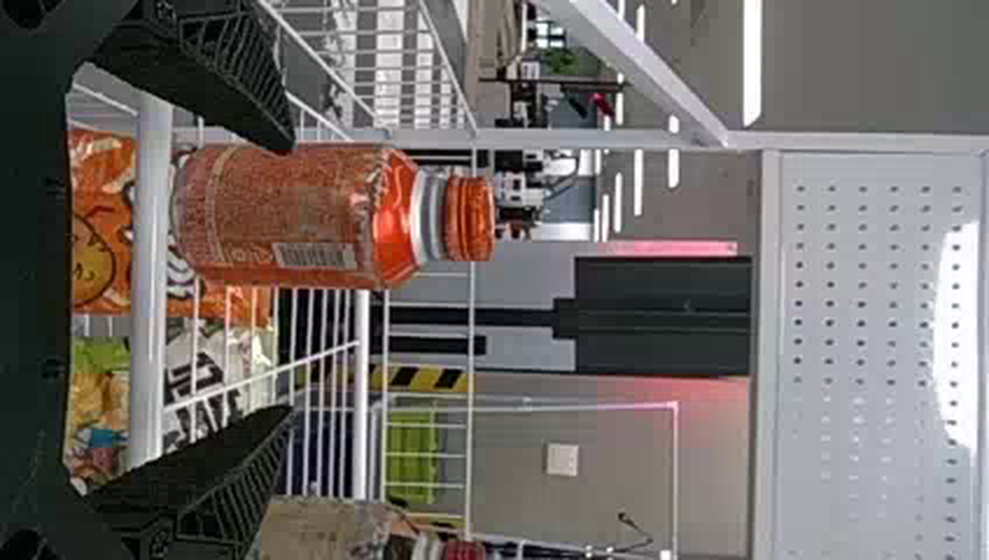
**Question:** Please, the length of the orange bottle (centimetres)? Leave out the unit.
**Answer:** 13.3

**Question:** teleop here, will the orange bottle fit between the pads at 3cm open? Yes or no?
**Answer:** No.

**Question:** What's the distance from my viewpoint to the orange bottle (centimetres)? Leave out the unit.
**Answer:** 20.1

